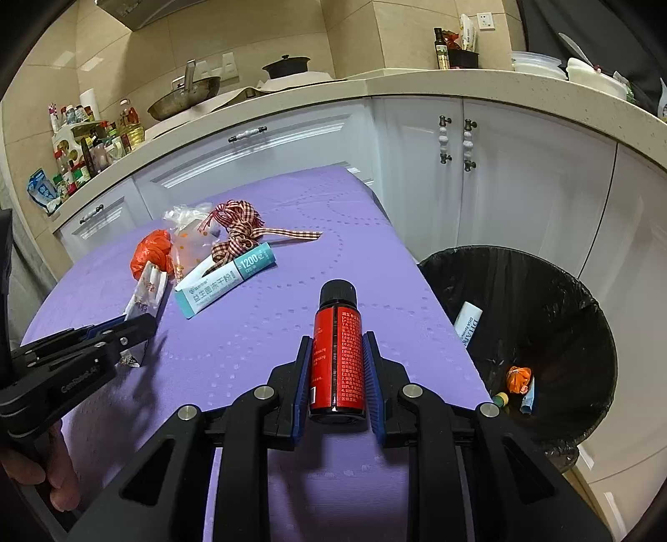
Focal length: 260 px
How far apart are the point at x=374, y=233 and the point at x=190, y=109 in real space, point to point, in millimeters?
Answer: 895 millimeters
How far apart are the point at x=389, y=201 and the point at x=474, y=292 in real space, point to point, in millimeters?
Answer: 679 millimeters
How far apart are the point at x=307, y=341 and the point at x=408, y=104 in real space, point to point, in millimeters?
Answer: 699 millimeters
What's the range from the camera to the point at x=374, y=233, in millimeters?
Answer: 224 millimeters
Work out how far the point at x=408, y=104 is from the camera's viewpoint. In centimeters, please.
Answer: 55.3 centimeters
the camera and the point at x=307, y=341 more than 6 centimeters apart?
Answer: yes
